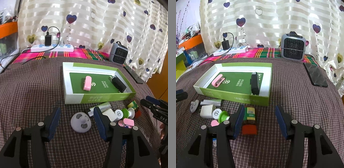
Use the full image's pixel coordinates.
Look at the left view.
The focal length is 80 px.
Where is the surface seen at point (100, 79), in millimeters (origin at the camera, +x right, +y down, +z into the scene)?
(61, -17, 289)

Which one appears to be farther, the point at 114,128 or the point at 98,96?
the point at 98,96

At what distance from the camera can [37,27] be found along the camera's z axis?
1.136 feet

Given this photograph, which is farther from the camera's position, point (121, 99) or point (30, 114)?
point (121, 99)

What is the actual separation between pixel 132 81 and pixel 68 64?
333 mm

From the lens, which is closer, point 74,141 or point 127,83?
point 74,141

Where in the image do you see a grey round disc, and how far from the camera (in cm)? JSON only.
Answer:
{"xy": [81, 122], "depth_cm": 14.1}

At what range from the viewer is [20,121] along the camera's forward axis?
0.114 meters

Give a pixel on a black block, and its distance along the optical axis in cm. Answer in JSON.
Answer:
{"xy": [119, 84], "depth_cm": 26.8}

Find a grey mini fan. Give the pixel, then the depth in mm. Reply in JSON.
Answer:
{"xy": [119, 53], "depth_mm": 411}

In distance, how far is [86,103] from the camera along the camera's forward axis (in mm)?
195

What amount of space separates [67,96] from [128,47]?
691 millimetres

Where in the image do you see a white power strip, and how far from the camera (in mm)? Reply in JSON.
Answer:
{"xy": [52, 46], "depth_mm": 399}

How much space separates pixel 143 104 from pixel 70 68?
265mm

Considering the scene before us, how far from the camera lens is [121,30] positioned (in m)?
0.458

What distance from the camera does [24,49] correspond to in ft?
1.157

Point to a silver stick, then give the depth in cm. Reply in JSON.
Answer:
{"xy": [102, 107], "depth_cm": 19.1}

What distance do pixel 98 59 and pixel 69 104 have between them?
0.344 m

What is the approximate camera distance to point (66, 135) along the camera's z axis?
0.421 feet

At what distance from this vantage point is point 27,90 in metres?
0.177

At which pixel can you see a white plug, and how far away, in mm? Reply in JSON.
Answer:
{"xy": [110, 114], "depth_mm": 169}

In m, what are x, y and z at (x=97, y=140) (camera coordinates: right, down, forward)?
(0.031, 0.117, 0.134)

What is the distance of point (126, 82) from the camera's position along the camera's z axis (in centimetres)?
28.3
